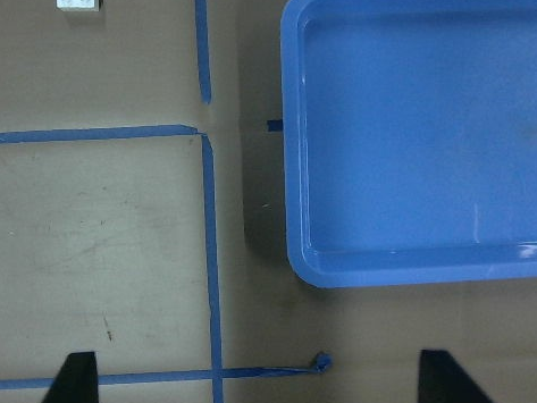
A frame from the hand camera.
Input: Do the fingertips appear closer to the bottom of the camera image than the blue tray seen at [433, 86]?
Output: Yes.
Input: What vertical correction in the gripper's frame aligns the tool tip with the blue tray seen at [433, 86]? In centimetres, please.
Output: Up 9.4 centimetres.
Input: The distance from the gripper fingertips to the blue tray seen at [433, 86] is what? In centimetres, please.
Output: 39.0 centimetres.
